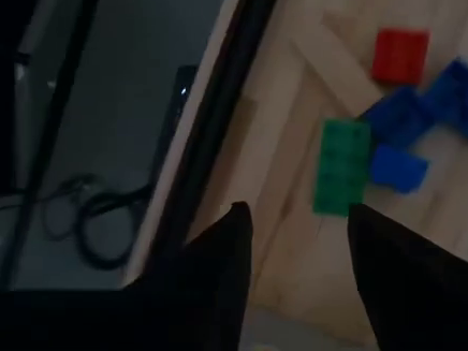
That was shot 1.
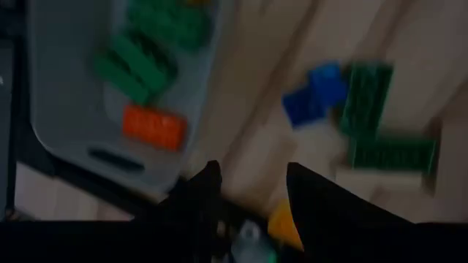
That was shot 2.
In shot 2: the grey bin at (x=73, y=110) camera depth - 23.5 cm
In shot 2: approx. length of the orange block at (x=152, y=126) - 7.0 cm
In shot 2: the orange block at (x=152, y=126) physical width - 3.8 cm
